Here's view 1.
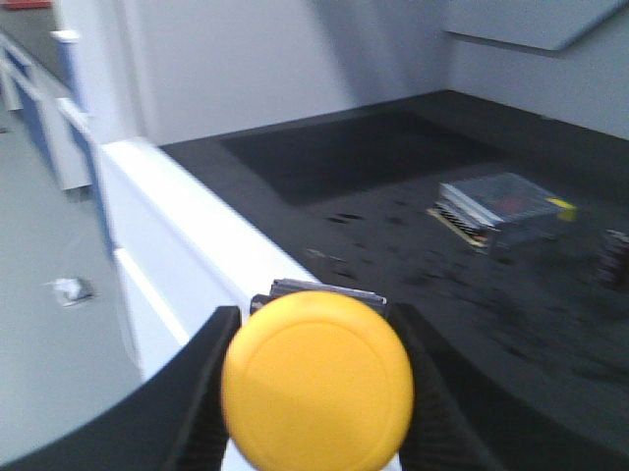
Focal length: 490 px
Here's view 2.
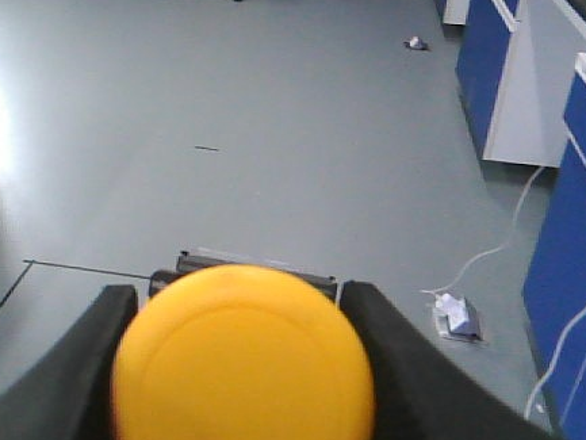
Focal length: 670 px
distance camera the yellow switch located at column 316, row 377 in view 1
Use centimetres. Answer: 9.6
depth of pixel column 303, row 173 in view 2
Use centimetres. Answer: 225.8
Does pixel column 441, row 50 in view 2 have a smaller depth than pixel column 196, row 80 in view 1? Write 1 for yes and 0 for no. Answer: 0
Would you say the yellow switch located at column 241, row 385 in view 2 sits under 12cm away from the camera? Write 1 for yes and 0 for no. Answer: 1
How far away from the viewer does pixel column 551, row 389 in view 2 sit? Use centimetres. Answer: 143.3
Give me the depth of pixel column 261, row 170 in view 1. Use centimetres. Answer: 72.8
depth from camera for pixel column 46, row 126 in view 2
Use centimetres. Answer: 243.0
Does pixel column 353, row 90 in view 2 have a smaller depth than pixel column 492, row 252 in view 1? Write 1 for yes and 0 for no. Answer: 0
